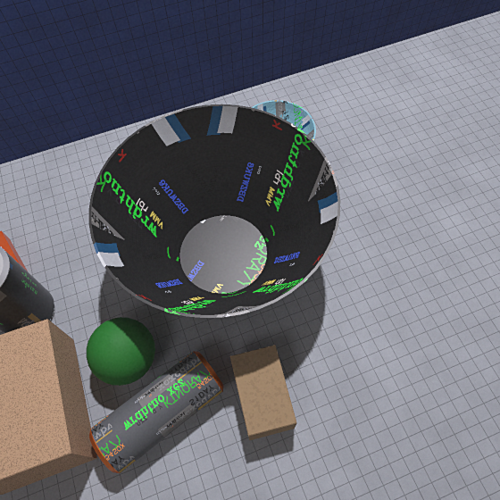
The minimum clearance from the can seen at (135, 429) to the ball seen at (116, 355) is 12 millimetres.
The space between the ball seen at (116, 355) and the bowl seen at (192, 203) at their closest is 42 millimetres.
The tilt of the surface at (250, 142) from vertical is 29 deg.
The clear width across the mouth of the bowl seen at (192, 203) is 251 millimetres.
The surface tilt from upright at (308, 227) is 30 deg.
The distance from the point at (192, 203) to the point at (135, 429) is 275 millimetres.
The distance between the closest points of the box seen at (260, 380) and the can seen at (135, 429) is 13 millimetres.
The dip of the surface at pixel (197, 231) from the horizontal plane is 1 deg.
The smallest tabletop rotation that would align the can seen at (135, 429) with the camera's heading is 55 deg.
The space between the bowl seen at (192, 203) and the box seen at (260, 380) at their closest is 49 millimetres.
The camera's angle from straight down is 27 deg.
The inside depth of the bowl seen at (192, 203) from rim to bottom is 124 millimetres.
